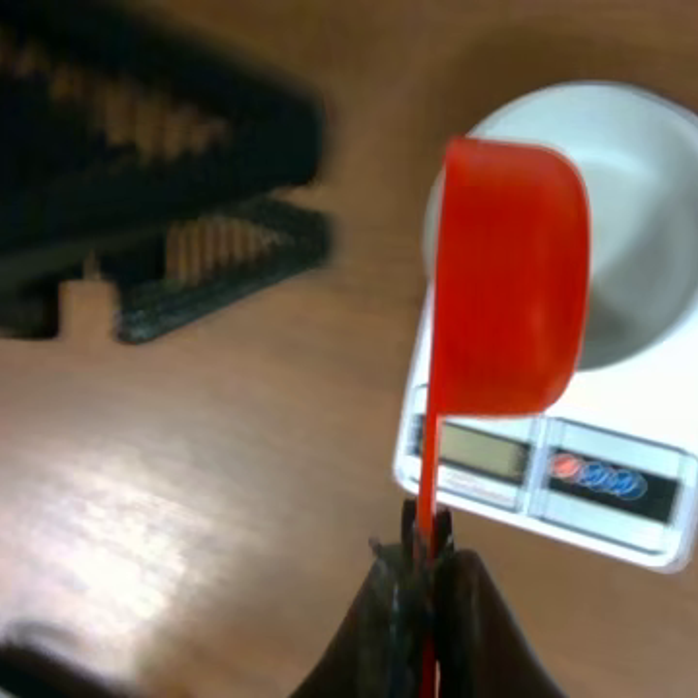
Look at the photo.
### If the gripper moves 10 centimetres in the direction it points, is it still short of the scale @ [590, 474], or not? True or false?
True.

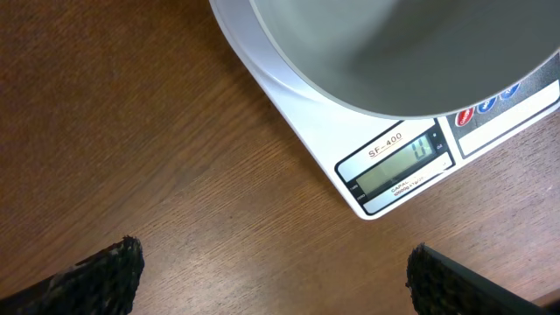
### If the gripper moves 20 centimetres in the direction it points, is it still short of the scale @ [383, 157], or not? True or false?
False.

